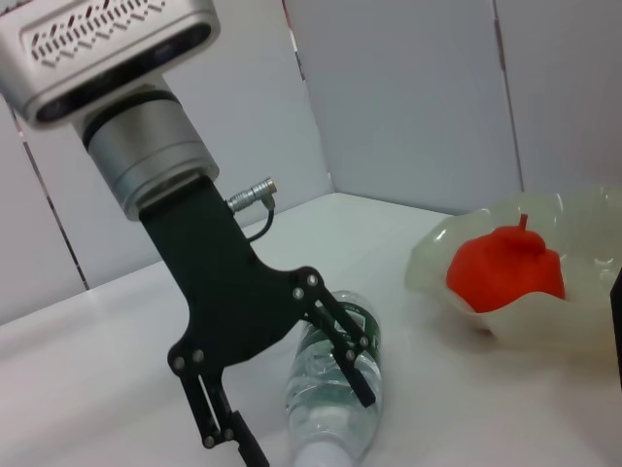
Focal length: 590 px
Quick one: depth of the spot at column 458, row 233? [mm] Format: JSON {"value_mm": 527}
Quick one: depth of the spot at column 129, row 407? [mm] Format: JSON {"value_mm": 492}
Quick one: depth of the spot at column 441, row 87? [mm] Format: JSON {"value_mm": 655}
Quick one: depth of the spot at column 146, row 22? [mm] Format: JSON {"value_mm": 221}
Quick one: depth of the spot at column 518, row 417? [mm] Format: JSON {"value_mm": 358}
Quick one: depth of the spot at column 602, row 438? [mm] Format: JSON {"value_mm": 325}
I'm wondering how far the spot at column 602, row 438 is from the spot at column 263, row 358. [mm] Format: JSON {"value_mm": 273}
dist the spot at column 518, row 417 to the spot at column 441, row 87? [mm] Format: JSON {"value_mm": 404}
